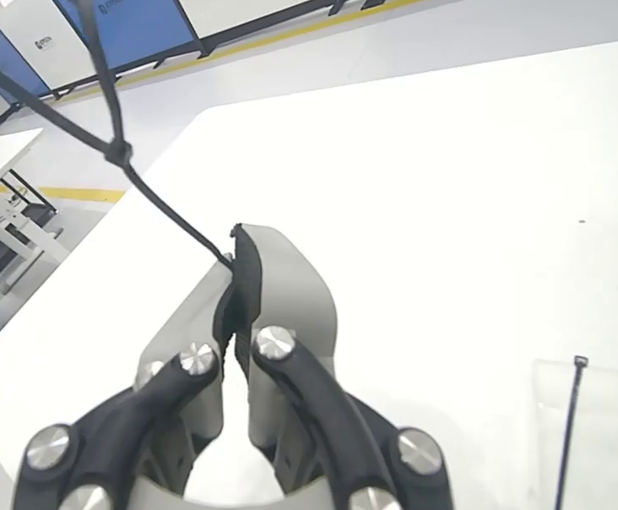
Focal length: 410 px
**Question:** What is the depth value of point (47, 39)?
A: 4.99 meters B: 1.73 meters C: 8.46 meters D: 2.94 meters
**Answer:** D: 2.94 meters

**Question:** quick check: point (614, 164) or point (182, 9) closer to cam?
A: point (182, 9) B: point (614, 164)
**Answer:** B: point (614, 164)

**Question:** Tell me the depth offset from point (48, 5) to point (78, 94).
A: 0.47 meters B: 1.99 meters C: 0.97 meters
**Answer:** A: 0.47 meters

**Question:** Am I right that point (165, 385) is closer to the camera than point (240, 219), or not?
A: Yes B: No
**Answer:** A: Yes

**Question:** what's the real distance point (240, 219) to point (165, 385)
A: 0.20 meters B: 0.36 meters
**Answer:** B: 0.36 meters

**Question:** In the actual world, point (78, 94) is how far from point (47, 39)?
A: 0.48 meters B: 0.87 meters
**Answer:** A: 0.48 meters

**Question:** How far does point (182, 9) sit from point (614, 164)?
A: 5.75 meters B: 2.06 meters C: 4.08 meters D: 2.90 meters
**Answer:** D: 2.90 meters

